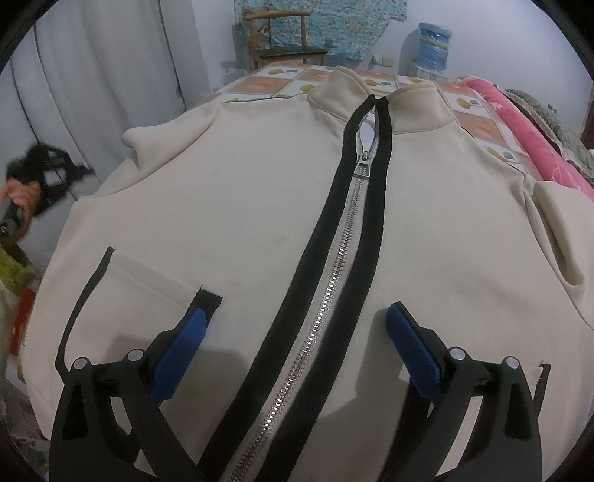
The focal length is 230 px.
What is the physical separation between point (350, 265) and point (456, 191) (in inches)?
4.99

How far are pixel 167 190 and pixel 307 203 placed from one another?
0.404 feet

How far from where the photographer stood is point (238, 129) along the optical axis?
22.5 centimetres

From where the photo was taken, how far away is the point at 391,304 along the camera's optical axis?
0.344 ft

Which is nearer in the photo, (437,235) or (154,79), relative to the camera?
(437,235)

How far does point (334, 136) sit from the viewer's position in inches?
8.11

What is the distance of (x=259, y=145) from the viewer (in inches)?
7.93

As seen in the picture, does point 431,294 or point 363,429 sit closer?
point 363,429

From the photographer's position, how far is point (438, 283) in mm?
113

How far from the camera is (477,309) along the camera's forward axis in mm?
101

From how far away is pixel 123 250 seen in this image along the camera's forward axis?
14.2cm

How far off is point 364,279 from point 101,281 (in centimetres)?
18.7

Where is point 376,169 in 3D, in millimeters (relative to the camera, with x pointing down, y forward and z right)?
(-62, 173, 68)

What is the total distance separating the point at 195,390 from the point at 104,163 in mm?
1347

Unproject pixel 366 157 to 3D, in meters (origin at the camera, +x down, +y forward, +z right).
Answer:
(-0.077, 0.183, 0.063)

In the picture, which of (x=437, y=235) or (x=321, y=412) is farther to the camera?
(x=437, y=235)

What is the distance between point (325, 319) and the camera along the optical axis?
4.37 inches

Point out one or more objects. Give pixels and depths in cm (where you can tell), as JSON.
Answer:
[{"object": "jacket", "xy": [241, 193], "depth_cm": 16.4}, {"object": "pink blanket", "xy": [520, 130]}, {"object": "black-edged pocket", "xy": [149, 282], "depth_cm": 12.7}, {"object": "bed", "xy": [275, 80], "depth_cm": 35.0}, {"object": "zipper", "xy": [323, 308], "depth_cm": 11.4}]
